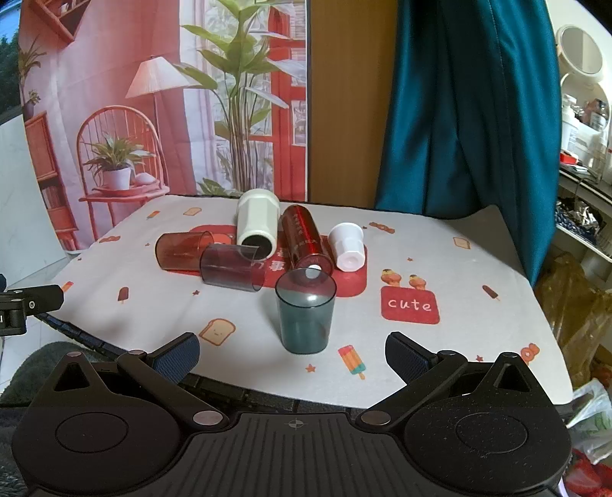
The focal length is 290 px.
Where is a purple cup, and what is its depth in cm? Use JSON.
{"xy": [232, 268], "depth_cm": 42.0}
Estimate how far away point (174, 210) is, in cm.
70.5
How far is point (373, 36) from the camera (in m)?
0.484
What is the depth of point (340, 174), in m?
0.775
